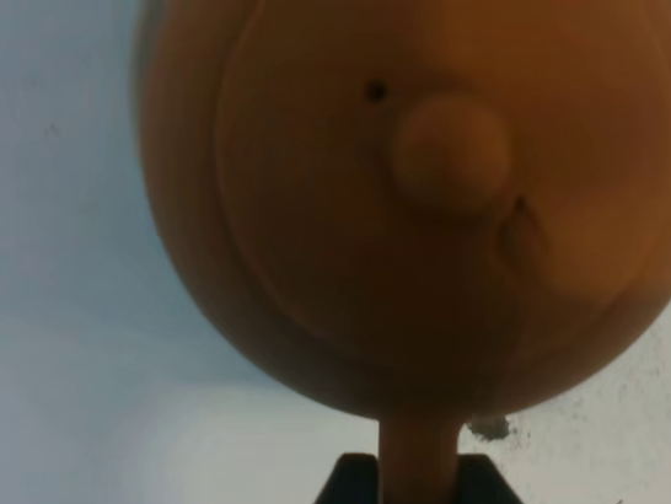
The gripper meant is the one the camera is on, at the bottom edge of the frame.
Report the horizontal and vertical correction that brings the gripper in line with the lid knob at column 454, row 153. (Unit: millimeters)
3 millimeters to the right; 56 millimeters up
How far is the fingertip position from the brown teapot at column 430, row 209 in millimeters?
50 millimeters
